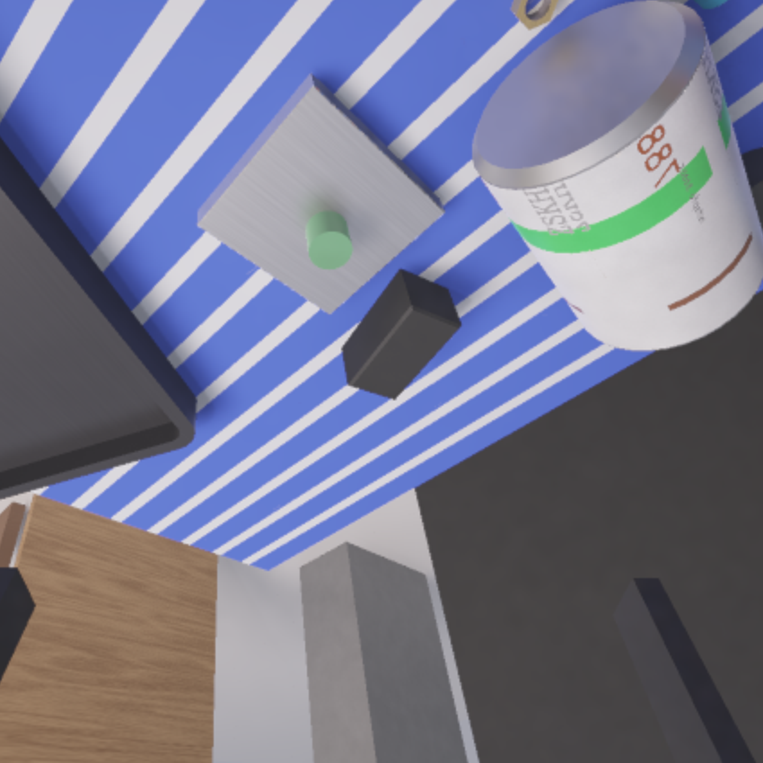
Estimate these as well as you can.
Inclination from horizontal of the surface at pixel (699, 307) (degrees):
2
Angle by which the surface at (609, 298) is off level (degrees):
39
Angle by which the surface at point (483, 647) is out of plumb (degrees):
0
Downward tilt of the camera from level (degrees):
42
